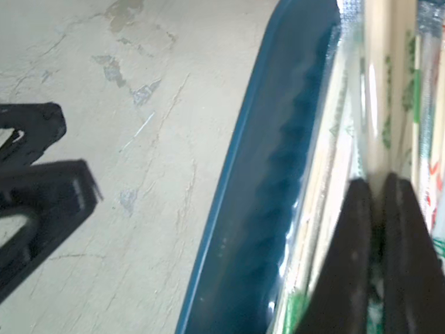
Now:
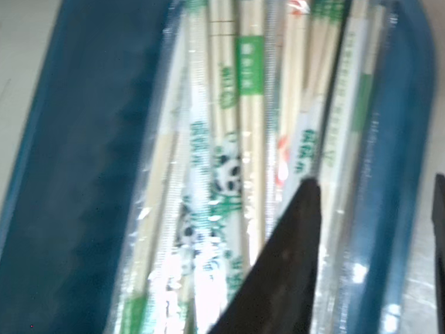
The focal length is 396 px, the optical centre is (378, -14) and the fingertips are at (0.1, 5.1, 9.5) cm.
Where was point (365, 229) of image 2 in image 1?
out of view
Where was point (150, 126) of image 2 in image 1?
[309, 141]
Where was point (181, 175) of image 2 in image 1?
[340, 188]
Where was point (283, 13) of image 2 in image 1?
[436, 50]
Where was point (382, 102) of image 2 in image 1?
out of view
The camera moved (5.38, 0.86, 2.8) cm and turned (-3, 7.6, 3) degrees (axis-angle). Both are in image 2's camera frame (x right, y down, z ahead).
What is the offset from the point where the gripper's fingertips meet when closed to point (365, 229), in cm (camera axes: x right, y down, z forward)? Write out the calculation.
In image 1: out of view, so can't triangulate
Estimated depth ≈ 19.6 cm
Right of the camera ≈ -0.6 cm
Down from the camera ≈ 11.2 cm
Offset = (right, down, depth) − fingertips = (-0.6, 11.2, 19.6) − (0.1, 5.1, 9.5) = (-0.7, 6.1, 10.1) cm
Between the fingers? no
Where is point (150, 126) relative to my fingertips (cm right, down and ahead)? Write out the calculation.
In image 1: (309, 141)
Lens distortion: small
Corrected for the turn = (309, 141) rotated by (3, -7.6, -3) degrees = (263, 127)
Shift in x = 263 − 150 = 113 px
Pixels from centre = 263 − 378 = -115 px
Depth = (focal length × move right − pixels from centre × move ahead) / shift = (396 × 5.38 − (-115) × 2.8) / 113 = (2130.48 − (-322)) / 113 = 2452.48 / 113 = 21.7 cm
Right of the camera ≈ -12.5 cm
Down from the camera ≈ 7.2 cm
Offset = (right, down, depth) − fingertips = (-12.5, 7.2, 21.7) − (0.1, 5.1, 9.5) = (-12.6, 2.1, 12.2) cm
Between the fingers? no
